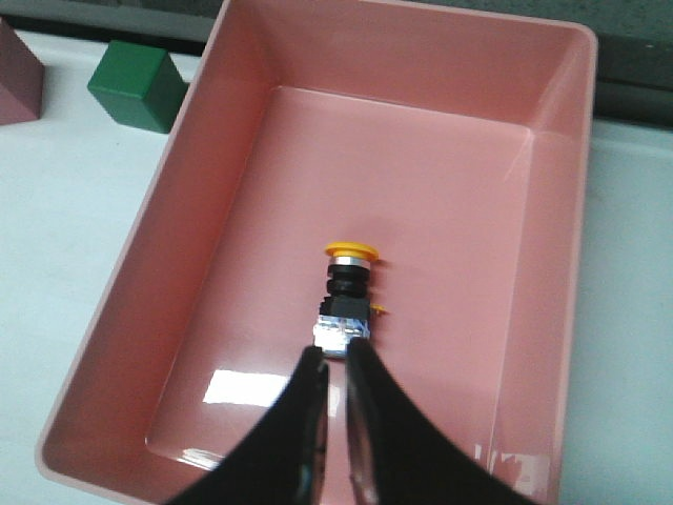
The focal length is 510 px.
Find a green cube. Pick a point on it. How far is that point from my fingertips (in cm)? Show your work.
Where the fingertips would meet: pixel (343, 381), depth ~ 11.7 cm
Green cube: pixel (137, 83), depth ~ 38.1 cm
Forward = object depth - fingertip depth = 38.1 - 11.7 = 26.4 cm
Right of the fingertips ~ -15.0 cm
Down from the fingertips ~ -14.8 cm
Distance = sqrt(forward**2 + right**2 + down**2) = sqrt(26.4**2 + (-15.0)**2 + (-14.8)**2) = 33.8 cm
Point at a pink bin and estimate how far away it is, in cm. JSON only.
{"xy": [416, 130], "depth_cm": 40.8}
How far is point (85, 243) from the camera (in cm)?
39.2
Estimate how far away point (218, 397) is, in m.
0.342
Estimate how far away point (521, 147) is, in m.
0.396
